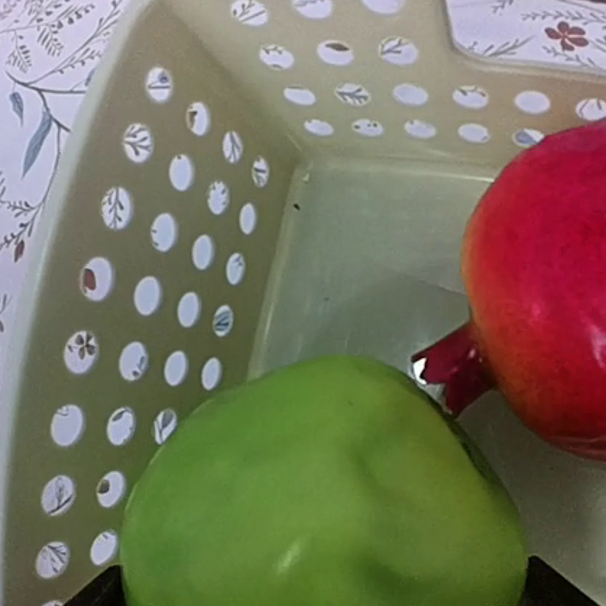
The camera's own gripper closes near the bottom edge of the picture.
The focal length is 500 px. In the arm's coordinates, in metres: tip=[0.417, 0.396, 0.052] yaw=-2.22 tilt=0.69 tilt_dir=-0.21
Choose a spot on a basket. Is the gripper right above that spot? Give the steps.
Basket: at (280, 160)
Spot straight below the gripper: (323, 593)
Error right in the image: about -0.021 m
Error up in the image: about 0.115 m
Image right, in the arm's axes = (cos(yaw), sin(yaw)) = (cos(-2.22), sin(-2.22)) = (-0.605, -0.797)
Image up, in the arm's axes = (-sin(yaw), cos(yaw)) = (0.797, -0.605)
Move = error right * image right + error up * image up = -0.021 * (-0.605, -0.797) + 0.115 * (0.797, -0.605) = (0.104, -0.053) m
Target = tip + move = (0.417, 0.396) + (0.104, -0.053) = (0.521, 0.343) m
Length of the move = sqrt(0.104^2 + (-0.053)^2) = 0.117 m
Lined up (within 0.02 m)? 0.117 >= 0.02, so no
